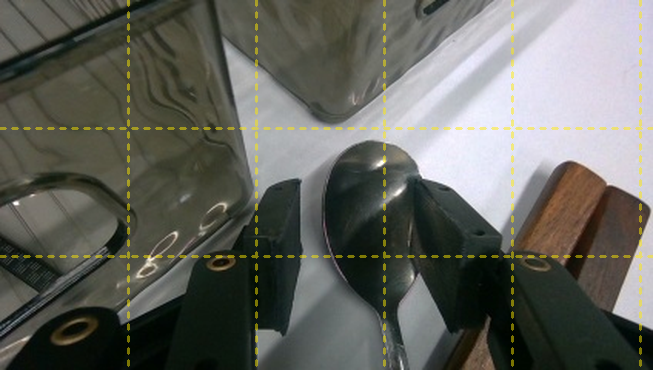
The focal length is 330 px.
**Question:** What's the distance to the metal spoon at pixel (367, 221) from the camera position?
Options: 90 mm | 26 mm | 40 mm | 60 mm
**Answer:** 90 mm

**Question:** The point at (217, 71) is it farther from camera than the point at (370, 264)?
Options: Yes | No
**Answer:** No

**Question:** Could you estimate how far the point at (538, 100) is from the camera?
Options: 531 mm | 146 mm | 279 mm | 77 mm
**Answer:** 146 mm

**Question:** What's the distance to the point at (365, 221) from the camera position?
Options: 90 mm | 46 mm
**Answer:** 90 mm

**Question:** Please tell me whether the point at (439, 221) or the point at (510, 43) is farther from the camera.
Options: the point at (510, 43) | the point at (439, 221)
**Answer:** the point at (510, 43)

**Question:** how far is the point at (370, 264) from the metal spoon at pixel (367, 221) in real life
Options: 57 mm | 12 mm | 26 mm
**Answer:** 12 mm

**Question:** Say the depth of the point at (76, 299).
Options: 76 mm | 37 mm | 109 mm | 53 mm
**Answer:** 76 mm

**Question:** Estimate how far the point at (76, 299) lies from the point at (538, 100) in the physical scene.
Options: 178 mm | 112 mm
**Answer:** 178 mm

